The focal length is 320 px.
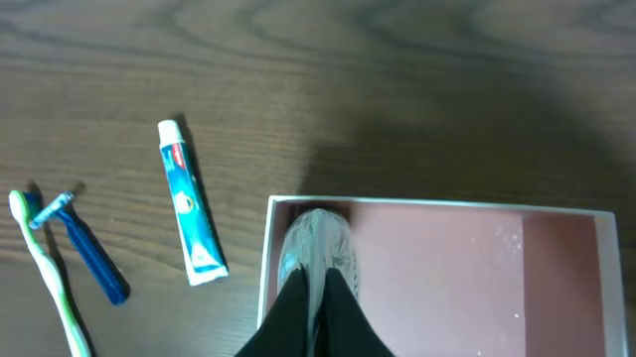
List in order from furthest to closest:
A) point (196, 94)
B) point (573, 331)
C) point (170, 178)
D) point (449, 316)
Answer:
1. point (196, 94)
2. point (170, 178)
3. point (449, 316)
4. point (573, 331)

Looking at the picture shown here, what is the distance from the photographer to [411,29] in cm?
29.4

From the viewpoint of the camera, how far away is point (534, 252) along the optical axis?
24.1cm

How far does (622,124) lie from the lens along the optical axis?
10.33 inches

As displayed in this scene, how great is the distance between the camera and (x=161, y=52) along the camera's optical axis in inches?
12.56

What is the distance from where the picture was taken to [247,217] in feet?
0.939

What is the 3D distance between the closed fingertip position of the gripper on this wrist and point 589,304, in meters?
0.183

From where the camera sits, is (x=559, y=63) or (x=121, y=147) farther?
(x=121, y=147)

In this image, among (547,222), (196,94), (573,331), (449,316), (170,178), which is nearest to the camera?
(573,331)

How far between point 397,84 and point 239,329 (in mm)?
254

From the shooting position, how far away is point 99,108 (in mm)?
318

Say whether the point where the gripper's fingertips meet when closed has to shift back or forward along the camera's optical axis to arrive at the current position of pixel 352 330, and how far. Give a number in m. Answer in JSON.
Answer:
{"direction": "back", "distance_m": 0.034}

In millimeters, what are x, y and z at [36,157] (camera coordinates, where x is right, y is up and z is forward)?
(-278, 20, 318)

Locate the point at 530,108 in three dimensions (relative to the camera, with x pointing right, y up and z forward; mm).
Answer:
(183, 59, 272)

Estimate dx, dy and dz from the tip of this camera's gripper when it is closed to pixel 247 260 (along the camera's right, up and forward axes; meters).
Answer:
(-0.058, -0.038, 0.186)

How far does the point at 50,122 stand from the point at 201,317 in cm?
24.9

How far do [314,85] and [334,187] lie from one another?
0.096 m

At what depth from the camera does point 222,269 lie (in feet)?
0.903

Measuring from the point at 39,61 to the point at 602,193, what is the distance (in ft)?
1.777

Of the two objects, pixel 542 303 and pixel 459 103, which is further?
pixel 459 103

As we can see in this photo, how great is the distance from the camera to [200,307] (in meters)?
0.280

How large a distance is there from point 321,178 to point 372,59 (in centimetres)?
11.9

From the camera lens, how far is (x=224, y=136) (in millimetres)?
299

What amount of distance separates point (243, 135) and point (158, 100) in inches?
3.74

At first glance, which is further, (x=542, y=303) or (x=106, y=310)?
(x=106, y=310)

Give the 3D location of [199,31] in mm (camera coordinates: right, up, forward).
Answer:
(-115, 145, 317)

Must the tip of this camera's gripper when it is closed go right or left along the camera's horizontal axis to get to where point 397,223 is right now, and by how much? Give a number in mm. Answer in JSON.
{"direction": "right", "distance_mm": 69}
